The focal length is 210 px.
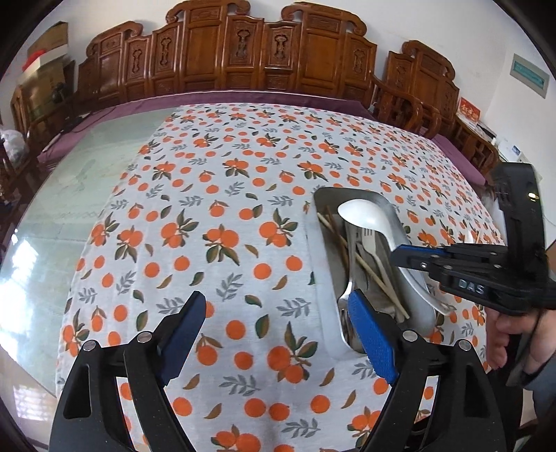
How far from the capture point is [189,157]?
379 millimetres

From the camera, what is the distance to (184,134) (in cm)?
43.8

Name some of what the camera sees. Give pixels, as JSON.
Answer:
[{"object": "large desk", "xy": [87, 195]}]

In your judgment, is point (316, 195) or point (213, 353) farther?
point (316, 195)

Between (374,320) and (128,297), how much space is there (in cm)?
26.0

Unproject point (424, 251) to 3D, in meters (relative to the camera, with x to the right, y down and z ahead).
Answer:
(0.136, 0.014, 0.164)

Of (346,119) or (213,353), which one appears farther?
(346,119)

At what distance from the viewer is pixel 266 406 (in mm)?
162

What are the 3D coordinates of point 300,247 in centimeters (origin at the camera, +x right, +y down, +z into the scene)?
(3.0, 1.5, 28.0)

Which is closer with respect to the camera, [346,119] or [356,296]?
[356,296]

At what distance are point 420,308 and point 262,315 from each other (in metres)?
0.188

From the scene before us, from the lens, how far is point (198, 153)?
1.282 ft

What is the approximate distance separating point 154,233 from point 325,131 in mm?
470

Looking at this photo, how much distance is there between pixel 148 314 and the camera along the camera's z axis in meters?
0.202

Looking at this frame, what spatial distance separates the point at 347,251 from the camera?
0.278m

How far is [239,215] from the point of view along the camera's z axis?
30.3cm

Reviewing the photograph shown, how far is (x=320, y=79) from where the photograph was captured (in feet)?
3.319

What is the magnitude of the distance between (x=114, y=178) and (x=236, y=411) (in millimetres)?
447
